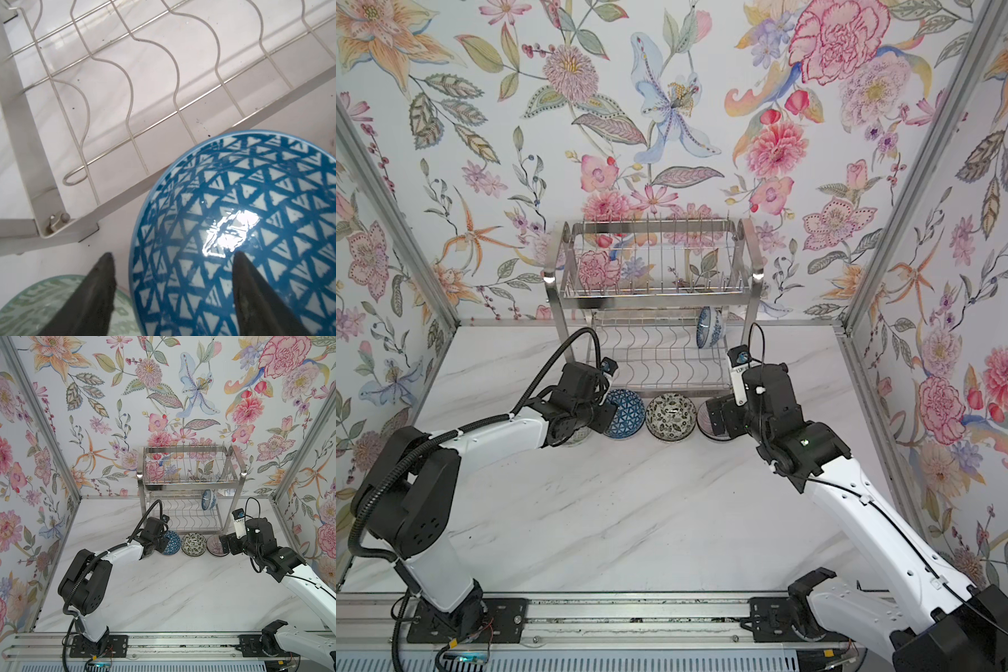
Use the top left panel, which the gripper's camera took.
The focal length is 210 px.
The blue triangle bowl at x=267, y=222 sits 2.8 inches from the gripper's fingertips.
